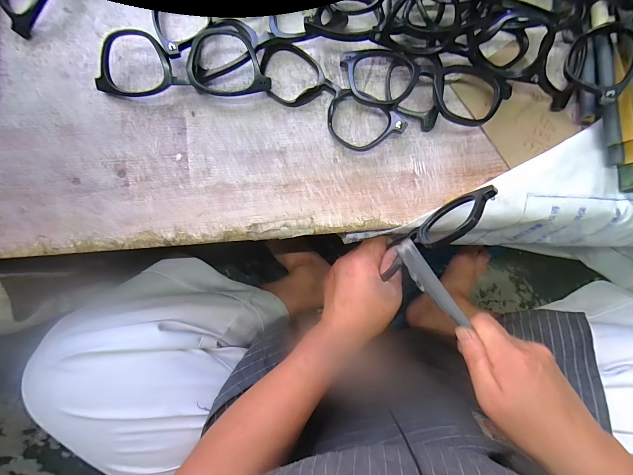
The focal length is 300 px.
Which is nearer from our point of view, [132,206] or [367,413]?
[132,206]

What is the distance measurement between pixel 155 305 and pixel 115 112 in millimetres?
200

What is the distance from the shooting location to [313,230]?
257 mm

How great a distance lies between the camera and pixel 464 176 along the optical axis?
0.860ft

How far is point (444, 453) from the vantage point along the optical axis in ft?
0.674

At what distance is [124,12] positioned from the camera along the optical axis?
0.838ft

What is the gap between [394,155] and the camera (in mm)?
261

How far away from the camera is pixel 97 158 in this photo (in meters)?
0.251

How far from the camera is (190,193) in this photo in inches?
9.97

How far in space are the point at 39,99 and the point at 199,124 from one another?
5.27 inches

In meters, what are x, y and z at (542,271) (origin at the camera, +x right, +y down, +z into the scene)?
(0.770, 0.118, 1.016)

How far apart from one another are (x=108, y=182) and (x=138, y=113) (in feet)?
0.208

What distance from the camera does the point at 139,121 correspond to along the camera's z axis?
0.253m

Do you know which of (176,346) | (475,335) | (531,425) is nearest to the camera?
(531,425)

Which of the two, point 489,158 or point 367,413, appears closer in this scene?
point 489,158

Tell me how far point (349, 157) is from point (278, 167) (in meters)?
0.063

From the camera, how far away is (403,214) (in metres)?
0.259

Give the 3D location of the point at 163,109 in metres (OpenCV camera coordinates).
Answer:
(-0.130, -0.109, 0.254)

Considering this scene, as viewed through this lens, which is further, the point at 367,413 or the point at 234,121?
the point at 367,413

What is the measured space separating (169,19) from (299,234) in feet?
0.703

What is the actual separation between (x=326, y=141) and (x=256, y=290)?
0.830 ft

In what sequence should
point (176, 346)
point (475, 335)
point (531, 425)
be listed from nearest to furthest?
point (531, 425) < point (475, 335) < point (176, 346)

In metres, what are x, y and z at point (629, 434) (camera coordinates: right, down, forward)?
(0.303, 0.191, 0.289)
